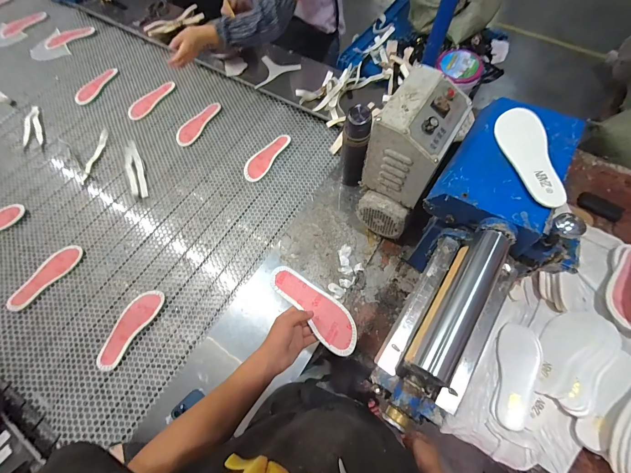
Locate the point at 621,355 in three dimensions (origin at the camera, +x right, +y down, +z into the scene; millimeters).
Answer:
(669, 260, 626)

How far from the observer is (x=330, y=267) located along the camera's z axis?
0.802 metres

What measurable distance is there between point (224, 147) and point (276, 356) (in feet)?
2.567

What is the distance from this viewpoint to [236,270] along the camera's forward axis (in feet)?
2.747

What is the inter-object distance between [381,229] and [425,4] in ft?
3.012

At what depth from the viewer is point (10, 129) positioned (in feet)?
3.398

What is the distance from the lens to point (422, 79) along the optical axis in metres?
0.565

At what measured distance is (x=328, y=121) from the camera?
1.018 metres

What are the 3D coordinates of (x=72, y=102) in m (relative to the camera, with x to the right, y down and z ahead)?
(-0.932, -0.513, 1.097)

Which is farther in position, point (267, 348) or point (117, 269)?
point (117, 269)

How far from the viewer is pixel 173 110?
3.581 feet

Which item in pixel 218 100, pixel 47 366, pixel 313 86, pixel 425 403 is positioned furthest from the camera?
pixel 313 86

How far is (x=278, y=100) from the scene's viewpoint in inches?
43.00

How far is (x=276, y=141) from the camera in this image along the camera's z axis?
1.010m

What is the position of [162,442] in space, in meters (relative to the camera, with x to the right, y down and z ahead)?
(-0.187, 0.252, 0.349)

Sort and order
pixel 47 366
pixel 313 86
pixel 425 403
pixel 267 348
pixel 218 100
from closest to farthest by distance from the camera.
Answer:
1. pixel 425 403
2. pixel 267 348
3. pixel 47 366
4. pixel 218 100
5. pixel 313 86

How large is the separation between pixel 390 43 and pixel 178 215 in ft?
3.470

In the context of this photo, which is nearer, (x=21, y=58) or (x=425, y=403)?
(x=425, y=403)

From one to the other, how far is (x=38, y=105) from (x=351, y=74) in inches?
47.07

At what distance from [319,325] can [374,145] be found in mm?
379

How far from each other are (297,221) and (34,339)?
0.766 meters

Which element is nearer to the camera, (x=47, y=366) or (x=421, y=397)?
(x=421, y=397)

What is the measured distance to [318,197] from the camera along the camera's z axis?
2.909 ft
